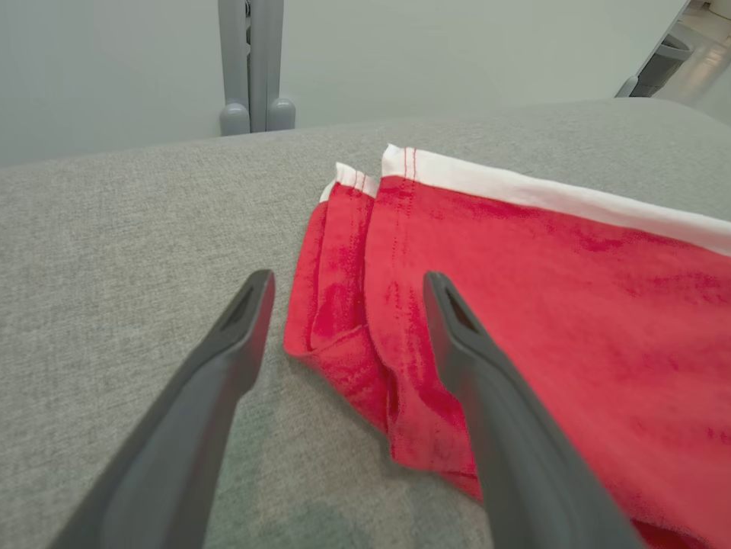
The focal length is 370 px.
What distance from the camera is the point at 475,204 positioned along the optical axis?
0.205 m

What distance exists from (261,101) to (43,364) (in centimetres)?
46.4

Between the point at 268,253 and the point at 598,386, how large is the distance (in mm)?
146

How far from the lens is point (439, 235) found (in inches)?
7.45

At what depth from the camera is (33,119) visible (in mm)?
366

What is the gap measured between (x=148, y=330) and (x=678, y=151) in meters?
0.483

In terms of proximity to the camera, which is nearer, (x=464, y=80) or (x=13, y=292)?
(x=13, y=292)

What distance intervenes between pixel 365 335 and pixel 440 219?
0.279ft

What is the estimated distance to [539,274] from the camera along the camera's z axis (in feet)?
0.610

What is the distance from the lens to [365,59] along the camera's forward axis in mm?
524

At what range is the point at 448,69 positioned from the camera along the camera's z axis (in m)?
0.609

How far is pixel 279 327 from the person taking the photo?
141mm

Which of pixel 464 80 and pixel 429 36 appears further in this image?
pixel 464 80

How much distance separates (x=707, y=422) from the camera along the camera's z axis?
154 millimetres

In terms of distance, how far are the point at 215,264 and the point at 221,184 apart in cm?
6.0

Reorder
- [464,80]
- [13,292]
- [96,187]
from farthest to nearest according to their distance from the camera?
[464,80]
[96,187]
[13,292]

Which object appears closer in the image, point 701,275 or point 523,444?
point 523,444

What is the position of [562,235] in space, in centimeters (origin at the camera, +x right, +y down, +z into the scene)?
(10.5, -2.1, 20.7)

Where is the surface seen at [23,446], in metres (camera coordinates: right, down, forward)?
(-0.099, 0.050, 0.098)

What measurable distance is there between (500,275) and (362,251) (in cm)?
6.7

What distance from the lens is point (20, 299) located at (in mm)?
126

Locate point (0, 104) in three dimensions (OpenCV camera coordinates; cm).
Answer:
(-37.7, -17.7, 33.9)

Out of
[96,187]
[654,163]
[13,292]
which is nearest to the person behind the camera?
[13,292]
